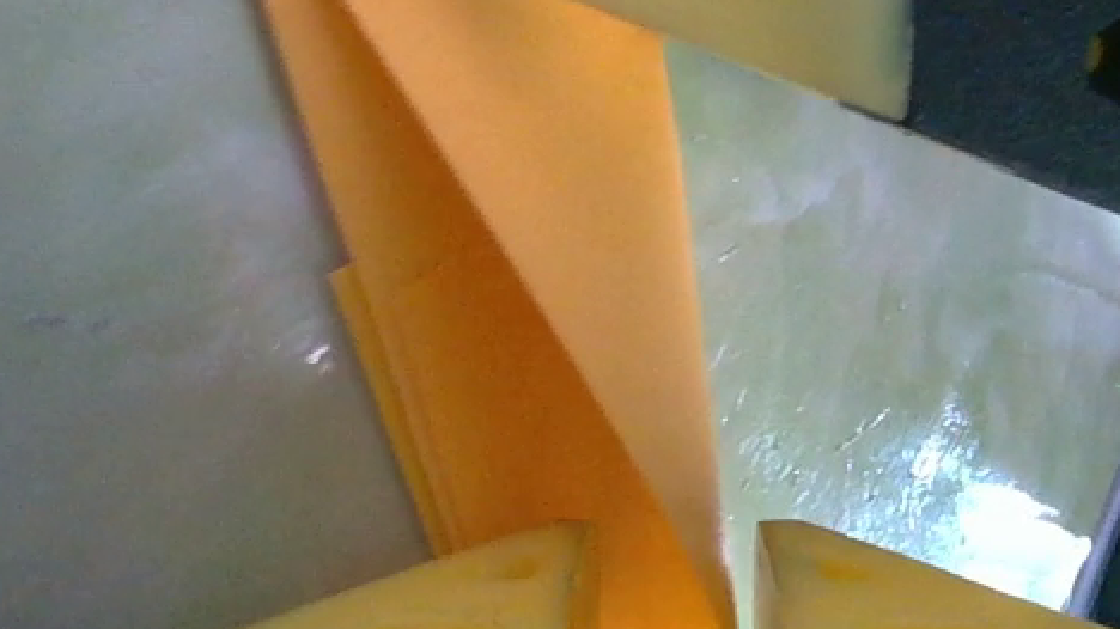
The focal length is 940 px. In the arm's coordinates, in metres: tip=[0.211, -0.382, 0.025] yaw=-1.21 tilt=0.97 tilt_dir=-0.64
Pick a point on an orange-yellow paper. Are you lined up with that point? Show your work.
Orange-yellow paper: at (489, 120)
Where the gripper would land if lowered vertically: (649, 500)
Offset right in the image ≈ -0.015 m
Offset up in the image ≈ 0.039 m
Image right, in the arm's axes = (cos(yaw), sin(yaw)) = (cos(-1.21), sin(-1.21)) = (0.353, -0.936)
Image up, in the arm's axes = (-sin(yaw), cos(yaw)) = (0.936, 0.353)
Move = offset right · image right + offset up · image up = -0.015 · (0.353, -0.936) + 0.039 · (0.936, 0.353) = (0.031, 0.028) m
Goal = tip + move = (0.211, -0.382) + (0.031, 0.028) = (0.242, -0.354) m
Distance to move = √(0.031² + 0.028²) = 0.042 m
Lined up (within 0.02 m)? 0.042 ≥ 0.02, so no
